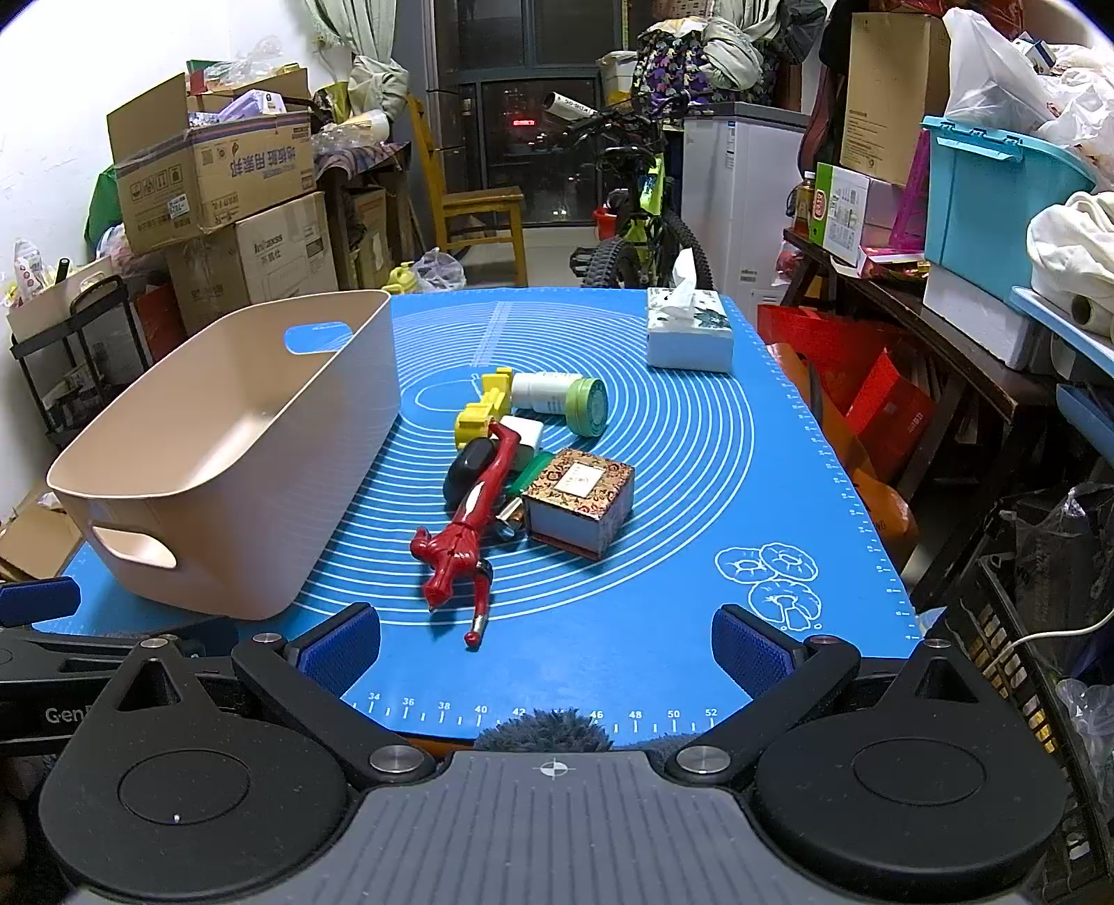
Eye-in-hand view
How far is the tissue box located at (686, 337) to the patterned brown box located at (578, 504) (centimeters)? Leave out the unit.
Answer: 28.0
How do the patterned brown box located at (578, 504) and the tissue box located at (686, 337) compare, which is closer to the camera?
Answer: patterned brown box
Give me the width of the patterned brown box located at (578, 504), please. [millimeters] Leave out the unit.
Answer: 66
